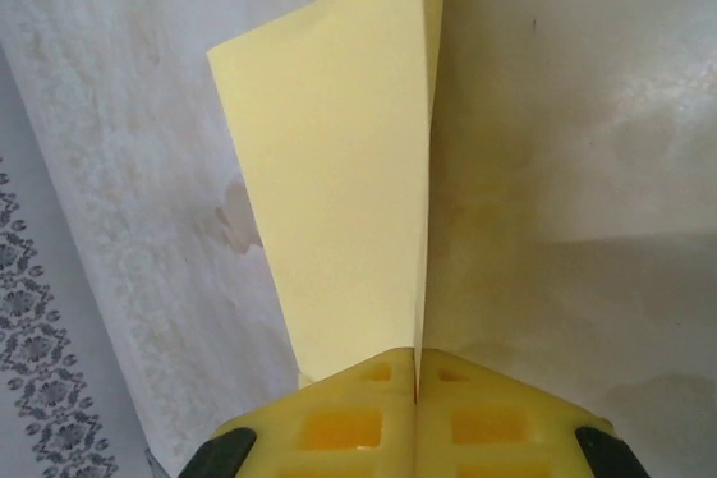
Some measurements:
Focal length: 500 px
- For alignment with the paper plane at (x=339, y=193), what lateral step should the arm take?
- 0.7 in left
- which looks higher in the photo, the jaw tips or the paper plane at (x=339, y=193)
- the paper plane at (x=339, y=193)
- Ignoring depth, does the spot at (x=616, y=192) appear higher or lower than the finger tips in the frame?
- higher
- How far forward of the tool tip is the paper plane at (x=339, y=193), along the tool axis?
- 1.6 in
